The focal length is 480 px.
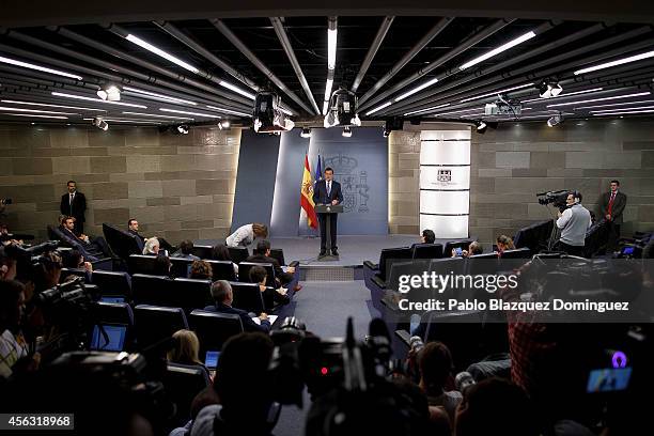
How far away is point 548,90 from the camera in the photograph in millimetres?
5355

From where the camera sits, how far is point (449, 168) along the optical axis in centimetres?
1148

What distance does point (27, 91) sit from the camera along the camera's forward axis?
5746mm

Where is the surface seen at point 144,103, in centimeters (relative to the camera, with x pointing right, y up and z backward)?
(-272, 172, -710)

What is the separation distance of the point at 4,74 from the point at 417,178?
9140 mm

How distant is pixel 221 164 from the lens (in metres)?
12.0

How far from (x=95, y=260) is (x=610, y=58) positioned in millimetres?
7655

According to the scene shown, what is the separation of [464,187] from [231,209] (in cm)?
588

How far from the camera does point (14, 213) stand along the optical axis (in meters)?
10.4

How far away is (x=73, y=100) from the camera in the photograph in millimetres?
6723

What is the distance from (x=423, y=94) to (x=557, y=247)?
13.4 ft

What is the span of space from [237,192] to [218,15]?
938 centimetres

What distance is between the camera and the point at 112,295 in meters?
5.15

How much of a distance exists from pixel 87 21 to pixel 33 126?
29.0 ft

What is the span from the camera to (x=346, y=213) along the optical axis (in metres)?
12.0

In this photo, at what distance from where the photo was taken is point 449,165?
37.7ft

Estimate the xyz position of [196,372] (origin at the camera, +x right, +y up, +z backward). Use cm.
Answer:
(-77, -91, -279)

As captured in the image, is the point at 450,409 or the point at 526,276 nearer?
the point at 450,409

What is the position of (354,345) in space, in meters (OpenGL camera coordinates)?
(0.08, -0.36, -1.35)

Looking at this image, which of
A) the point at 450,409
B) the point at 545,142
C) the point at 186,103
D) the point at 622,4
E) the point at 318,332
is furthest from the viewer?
the point at 545,142

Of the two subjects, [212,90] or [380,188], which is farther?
[380,188]

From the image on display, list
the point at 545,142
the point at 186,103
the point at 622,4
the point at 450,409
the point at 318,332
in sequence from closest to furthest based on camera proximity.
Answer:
the point at 450,409
the point at 622,4
the point at 318,332
the point at 186,103
the point at 545,142

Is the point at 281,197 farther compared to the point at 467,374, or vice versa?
the point at 281,197
